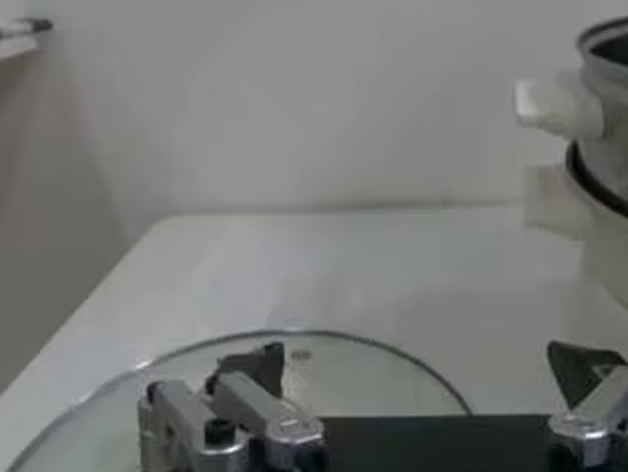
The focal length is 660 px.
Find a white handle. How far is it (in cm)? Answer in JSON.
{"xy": [558, 107], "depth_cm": 34.8}
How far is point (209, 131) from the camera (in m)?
0.712
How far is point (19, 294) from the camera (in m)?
0.805
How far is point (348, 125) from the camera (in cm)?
69.7
